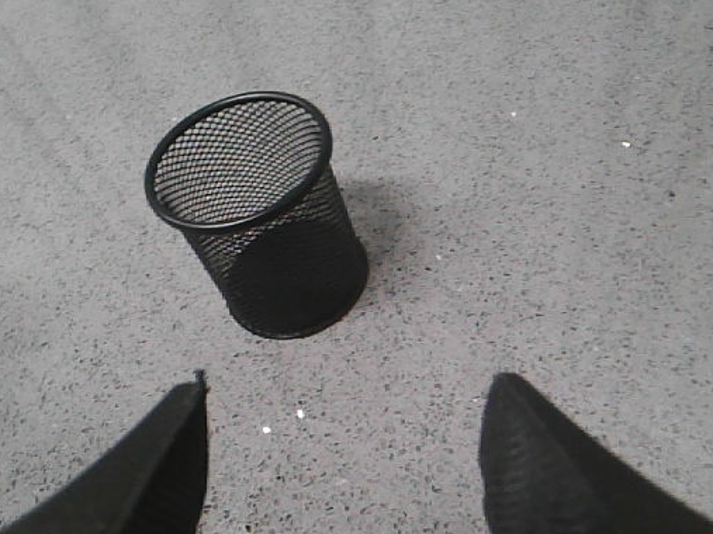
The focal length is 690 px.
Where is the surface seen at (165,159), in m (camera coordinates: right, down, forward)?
(-0.093, -0.052, 0.331)

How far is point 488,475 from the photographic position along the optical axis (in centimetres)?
11.2

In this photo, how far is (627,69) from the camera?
0.427 metres

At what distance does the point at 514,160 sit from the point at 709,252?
116mm

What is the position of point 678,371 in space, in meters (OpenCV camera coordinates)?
(0.140, 0.045, 0.304)

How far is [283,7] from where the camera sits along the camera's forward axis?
0.564 m

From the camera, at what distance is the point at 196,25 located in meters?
0.574

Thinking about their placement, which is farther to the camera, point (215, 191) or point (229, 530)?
point (215, 191)

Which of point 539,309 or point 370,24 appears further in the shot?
point 370,24

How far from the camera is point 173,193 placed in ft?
1.098

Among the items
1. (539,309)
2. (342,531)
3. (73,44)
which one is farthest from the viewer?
(73,44)

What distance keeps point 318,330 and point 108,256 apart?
156mm

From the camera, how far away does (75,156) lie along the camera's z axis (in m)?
0.500

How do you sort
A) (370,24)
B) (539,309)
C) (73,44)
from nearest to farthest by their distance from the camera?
(539,309) < (370,24) < (73,44)

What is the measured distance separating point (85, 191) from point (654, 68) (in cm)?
37.9

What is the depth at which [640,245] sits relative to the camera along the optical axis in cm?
34.8

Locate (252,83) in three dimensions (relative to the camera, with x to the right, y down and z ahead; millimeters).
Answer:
(-77, -137, 508)

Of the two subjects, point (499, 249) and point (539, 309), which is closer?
point (539, 309)

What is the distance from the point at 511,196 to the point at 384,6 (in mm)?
229

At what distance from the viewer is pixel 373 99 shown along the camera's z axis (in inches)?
18.39

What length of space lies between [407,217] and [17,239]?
0.261 metres

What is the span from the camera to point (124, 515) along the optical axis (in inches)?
2.95
